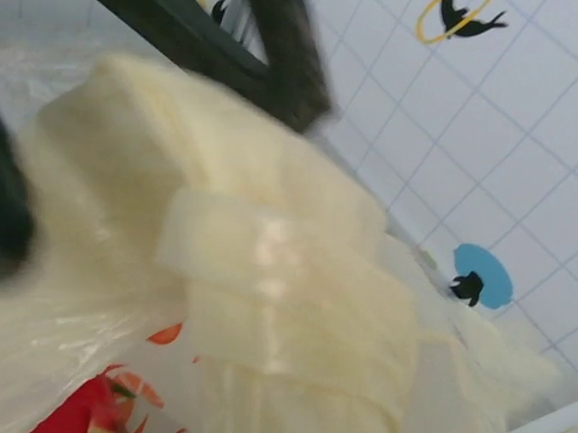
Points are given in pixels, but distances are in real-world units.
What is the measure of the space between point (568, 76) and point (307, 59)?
0.48 meters

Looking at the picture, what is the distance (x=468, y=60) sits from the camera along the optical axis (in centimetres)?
53.4

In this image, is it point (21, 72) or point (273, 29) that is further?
point (21, 72)

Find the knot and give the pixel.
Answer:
(279, 284)

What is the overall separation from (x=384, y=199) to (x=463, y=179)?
0.13 metres

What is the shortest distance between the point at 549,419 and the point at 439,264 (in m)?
0.29

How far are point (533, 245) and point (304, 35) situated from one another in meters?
0.51

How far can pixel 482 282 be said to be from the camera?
56.1cm

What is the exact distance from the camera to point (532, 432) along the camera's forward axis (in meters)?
0.31

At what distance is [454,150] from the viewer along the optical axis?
0.57m

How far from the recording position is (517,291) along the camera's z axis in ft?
1.73

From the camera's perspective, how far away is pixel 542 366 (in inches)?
20.09

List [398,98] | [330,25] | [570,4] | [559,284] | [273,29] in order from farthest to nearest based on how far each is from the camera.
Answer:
[330,25], [398,98], [559,284], [570,4], [273,29]

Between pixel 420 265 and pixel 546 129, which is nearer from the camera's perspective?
pixel 546 129

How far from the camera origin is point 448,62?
555 mm

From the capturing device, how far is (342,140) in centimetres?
70.6

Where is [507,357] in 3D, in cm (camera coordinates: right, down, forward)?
(25.4, 16.4, 52.4)

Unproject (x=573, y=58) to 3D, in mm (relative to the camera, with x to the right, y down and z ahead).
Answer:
(285, -159, 448)
